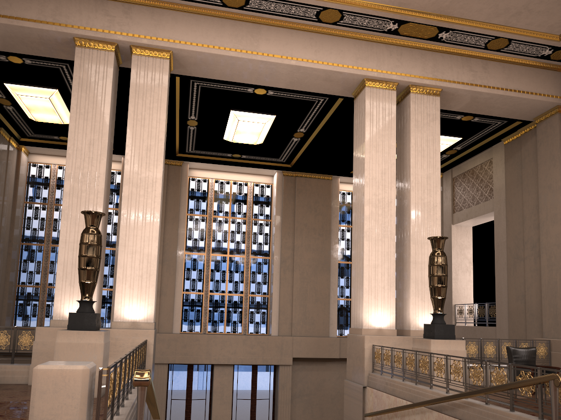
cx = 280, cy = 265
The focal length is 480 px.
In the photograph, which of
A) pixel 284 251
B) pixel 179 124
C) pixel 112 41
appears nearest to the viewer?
pixel 112 41

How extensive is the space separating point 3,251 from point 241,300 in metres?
7.39

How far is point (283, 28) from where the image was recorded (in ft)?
32.1

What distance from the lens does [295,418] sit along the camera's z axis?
16.2 m

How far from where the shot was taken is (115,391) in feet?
13.7

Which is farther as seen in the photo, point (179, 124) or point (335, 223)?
point (335, 223)

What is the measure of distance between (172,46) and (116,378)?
7.21m

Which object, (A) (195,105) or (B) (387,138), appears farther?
(A) (195,105)

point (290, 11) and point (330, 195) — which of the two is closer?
point (290, 11)

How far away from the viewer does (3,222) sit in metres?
14.1

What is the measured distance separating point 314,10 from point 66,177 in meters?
5.71

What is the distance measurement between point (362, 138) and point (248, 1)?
3.48 metres

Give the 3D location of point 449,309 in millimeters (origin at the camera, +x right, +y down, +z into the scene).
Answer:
(5438, 1434, 15529)

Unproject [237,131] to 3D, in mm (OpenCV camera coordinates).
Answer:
(-1175, -3663, 13192)

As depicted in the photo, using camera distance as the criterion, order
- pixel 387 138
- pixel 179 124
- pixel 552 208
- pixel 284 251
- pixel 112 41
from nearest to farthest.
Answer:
pixel 112 41 < pixel 387 138 < pixel 552 208 < pixel 179 124 < pixel 284 251

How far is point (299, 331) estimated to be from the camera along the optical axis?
16.2 meters

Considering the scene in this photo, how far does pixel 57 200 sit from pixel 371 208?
1078 cm

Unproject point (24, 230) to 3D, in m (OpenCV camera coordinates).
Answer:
(-8.15, -1.11, 15.36)

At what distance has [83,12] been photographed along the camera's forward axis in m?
8.98

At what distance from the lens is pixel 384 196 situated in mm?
10054

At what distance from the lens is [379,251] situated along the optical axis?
32.5 feet

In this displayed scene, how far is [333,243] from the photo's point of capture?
16.9 m

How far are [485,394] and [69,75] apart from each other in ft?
34.5
